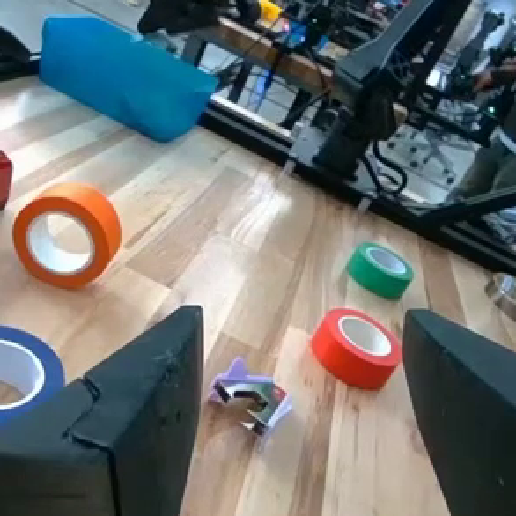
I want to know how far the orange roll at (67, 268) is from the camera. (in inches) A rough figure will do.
14 in

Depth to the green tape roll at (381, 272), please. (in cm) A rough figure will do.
54 cm

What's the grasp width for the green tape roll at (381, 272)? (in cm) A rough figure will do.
6 cm

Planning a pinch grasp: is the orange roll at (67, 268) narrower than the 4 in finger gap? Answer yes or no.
yes

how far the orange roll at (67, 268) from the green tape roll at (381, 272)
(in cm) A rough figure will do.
30 cm

